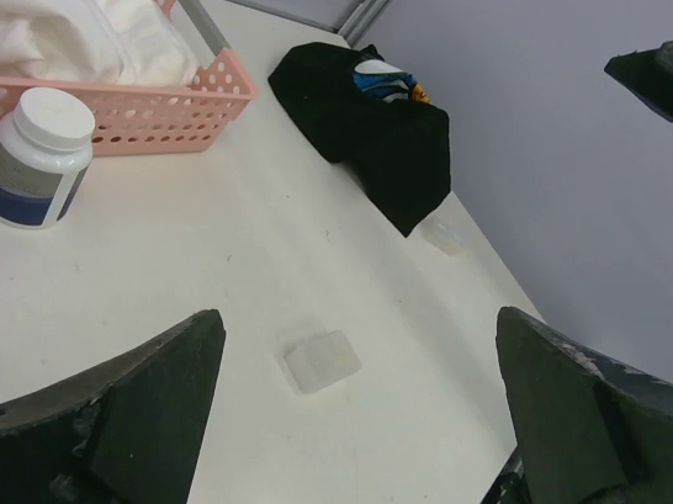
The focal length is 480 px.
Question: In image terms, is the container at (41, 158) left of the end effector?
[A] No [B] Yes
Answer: [B]

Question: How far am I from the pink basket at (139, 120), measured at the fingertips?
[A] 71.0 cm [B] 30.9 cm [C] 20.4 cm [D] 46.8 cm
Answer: [B]

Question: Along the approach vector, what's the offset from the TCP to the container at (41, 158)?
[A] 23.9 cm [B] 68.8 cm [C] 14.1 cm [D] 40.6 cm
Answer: [C]

